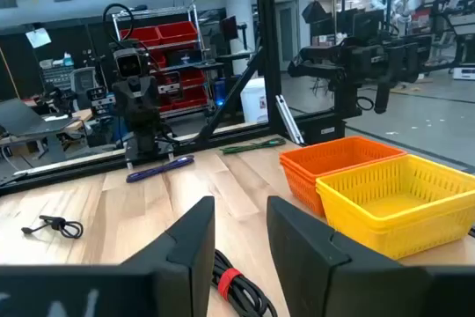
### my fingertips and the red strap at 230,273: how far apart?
8.4 in

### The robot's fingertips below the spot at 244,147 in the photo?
yes

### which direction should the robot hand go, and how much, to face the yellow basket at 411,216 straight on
right: 7.3 in, down: 3.7 in

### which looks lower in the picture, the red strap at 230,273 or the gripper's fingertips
the red strap at 230,273

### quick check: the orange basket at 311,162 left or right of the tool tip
right

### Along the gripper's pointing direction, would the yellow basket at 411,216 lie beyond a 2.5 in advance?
yes

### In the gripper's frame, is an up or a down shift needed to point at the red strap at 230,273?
down

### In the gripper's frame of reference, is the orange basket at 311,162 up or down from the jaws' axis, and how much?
down: 4.6 in

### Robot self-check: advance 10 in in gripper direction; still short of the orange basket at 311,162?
yes

